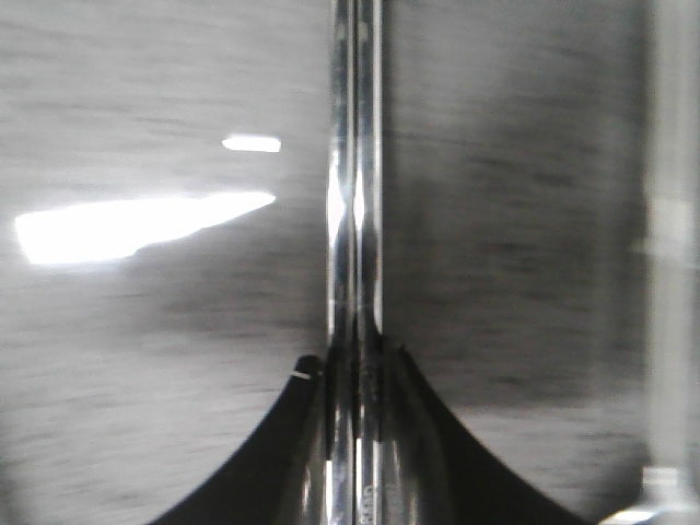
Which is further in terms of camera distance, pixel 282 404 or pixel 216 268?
pixel 216 268

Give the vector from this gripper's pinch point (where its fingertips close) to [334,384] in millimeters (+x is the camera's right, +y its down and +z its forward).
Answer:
(-6, -2, 3)

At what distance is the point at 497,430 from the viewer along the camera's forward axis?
0.441 ft

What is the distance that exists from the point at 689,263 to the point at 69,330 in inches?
5.50

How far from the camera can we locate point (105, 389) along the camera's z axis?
0.128 m

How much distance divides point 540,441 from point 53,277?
0.398 feet

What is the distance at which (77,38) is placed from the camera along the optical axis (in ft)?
0.335

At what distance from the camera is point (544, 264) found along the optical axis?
120 mm

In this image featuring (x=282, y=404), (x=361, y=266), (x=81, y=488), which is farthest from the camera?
(x=81, y=488)

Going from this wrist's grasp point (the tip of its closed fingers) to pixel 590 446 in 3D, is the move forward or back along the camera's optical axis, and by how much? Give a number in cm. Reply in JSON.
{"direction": "forward", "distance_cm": 2.0}

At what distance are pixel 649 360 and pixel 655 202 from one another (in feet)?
0.127

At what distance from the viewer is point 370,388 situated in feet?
0.392

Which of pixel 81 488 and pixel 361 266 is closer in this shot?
pixel 361 266

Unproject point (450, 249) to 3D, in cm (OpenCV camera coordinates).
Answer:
(2.3, 0.0, 11.8)

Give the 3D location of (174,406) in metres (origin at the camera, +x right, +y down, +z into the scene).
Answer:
(-0.041, 0.038, 0.130)

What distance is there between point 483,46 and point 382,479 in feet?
0.305

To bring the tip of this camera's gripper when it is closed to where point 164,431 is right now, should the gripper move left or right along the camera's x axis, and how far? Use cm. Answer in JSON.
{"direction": "left", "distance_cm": 4.8}

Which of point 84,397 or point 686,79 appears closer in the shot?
point 686,79

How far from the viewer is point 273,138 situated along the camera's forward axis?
0.359 ft

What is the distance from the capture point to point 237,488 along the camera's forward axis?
69mm

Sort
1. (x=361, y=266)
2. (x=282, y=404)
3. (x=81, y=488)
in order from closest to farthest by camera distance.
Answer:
(x=282, y=404)
(x=361, y=266)
(x=81, y=488)

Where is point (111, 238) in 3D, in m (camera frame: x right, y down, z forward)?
(-0.050, -0.002, 0.116)

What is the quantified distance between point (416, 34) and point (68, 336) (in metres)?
0.100

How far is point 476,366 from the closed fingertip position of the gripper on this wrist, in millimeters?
30

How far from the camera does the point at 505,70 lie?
106 mm

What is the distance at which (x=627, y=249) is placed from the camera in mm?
119

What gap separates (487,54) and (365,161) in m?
0.031
